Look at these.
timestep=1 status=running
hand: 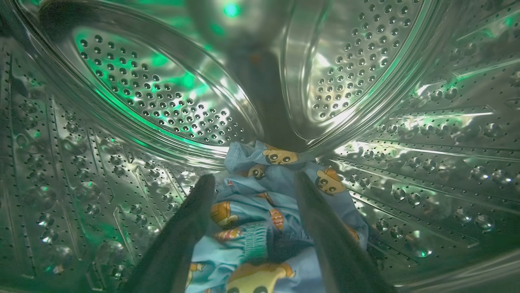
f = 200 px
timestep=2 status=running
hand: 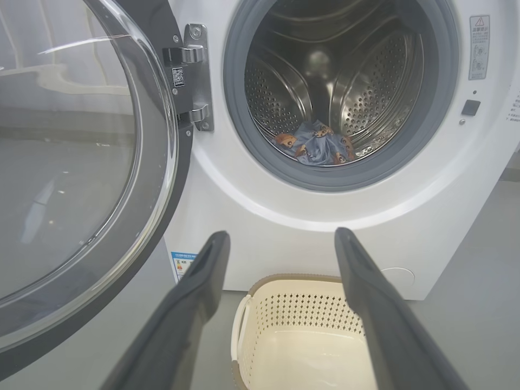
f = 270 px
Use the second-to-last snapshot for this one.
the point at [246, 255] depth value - 147 mm
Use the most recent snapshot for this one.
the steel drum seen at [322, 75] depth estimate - 657 mm
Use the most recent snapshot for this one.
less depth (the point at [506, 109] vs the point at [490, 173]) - the point at [506, 109]
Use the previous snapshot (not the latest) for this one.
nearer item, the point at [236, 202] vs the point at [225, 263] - the point at [225, 263]
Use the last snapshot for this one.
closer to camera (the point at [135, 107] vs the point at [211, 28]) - the point at [135, 107]
